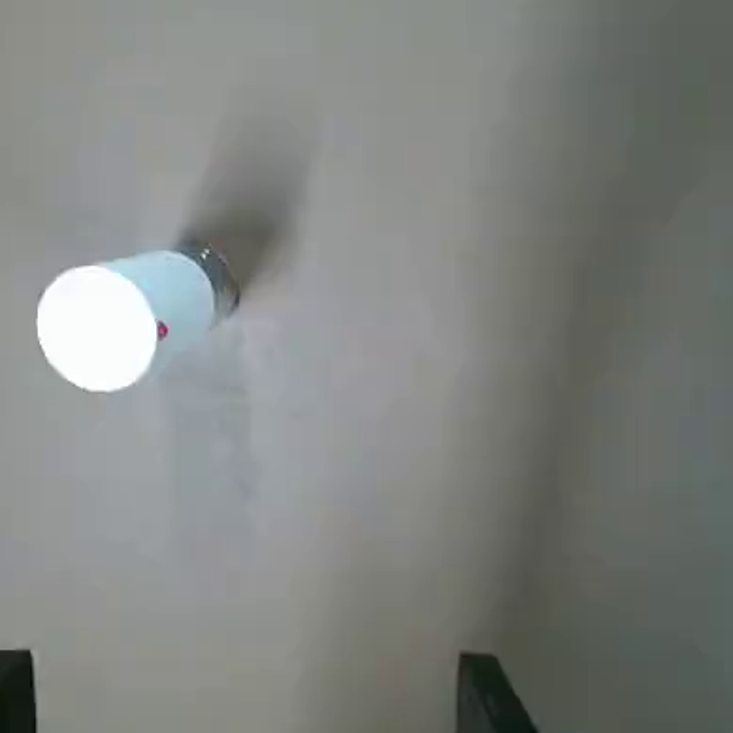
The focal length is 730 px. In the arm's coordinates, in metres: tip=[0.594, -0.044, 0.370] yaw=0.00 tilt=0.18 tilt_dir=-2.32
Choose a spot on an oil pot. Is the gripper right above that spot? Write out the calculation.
Oil pot: pixel (121, 317)
Spot straight below the gripper: (352, 364)
Offset right in the image ≈ -0.099 m
Offset up in the image ≈ 0.051 m
Image right, in the arm's axes = (cos(yaw), sin(yaw)) = (cos(0.00), sin(0.00)) = (1.000, 0.000)
Image up, in the arm's axes = (-sin(yaw), cos(yaw)) = (0.000, 1.000)
Move = offset right × image right + offset up × image up = -0.099 × (1.000, 0.000) + 0.051 × (0.000, 1.000) = (-0.099, 0.051) m
Goal = tip + move = (0.594, -0.044) + (-0.099, 0.051) = (0.495, 0.007) m
Distance to move = √((-0.099)² + 0.051²) = 0.111 m
Lined up (within 0.02 m)? 0.111 ≥ 0.02, so no
